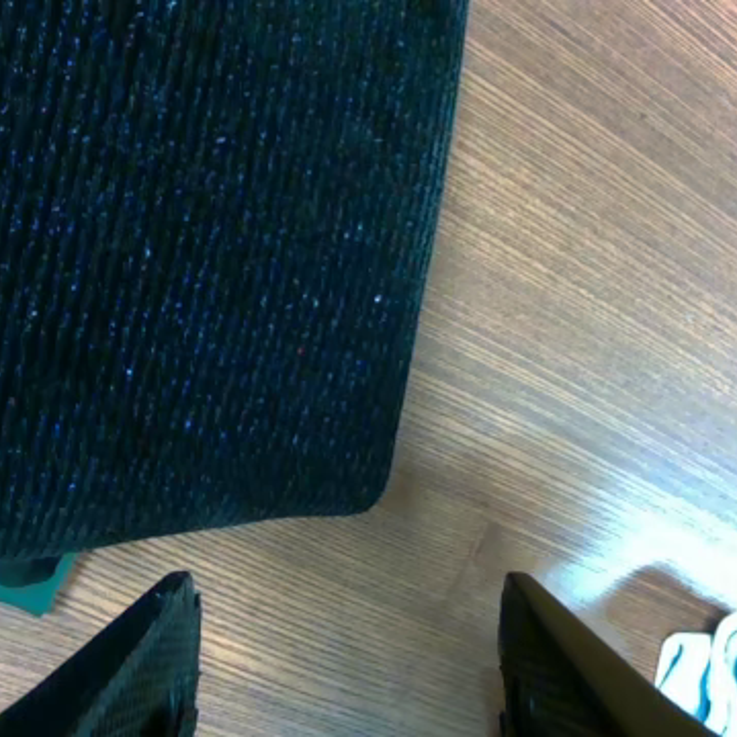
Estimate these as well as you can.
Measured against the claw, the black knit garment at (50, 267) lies left.
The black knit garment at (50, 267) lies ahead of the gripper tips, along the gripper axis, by 3.4 centimeters.
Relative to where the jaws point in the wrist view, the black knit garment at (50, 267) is 4.0 centimeters up.
